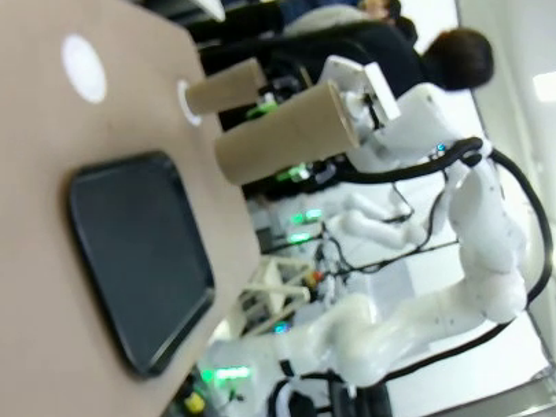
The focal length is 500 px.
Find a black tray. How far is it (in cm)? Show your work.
Location: (137, 236)
Opposite edges: (113, 163), (176, 348)
Span in pixels = sqrt((176 - 113)^2 + (348 - 163)^2) = 195 px
Actual span ≈ 26.2 cm
Distance from the camera = focal length * actual span / span in pixels = 500 * 26.2 / 195 = 67.2 cm
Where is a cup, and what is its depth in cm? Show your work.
Location: (310, 129)
Opposite edges: (220, 163), (346, 112)
Span in pixels = sqrt((346 - 220)^2 + (163 - 112)^2) = 136 px
Actual span ≈ 16.2 cm
Distance from the camera = focal length * actual span / span in pixels = 500 * 16.2 / 136 = 59.6 cm
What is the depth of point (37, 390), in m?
0.399
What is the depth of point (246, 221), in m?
1.196
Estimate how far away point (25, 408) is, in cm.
37.8
